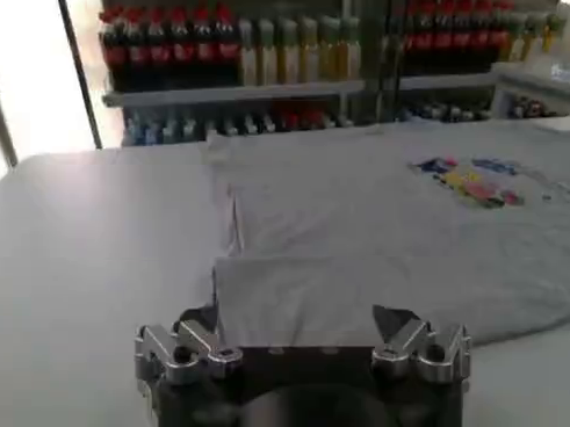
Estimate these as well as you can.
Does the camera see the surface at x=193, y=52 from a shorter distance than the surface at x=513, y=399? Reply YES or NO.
NO.
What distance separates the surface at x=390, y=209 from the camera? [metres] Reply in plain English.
It's about 0.41 m away.
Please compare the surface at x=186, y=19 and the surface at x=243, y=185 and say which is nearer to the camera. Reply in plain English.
The surface at x=243, y=185 is in front.
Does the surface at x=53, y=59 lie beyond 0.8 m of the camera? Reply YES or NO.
YES.
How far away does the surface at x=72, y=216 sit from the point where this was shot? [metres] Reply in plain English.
It's about 0.40 m away.
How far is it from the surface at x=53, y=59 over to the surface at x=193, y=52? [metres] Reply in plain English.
I'd say 0.93 m.
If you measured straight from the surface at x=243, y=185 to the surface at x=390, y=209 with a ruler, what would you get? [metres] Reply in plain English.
Around 0.17 m.
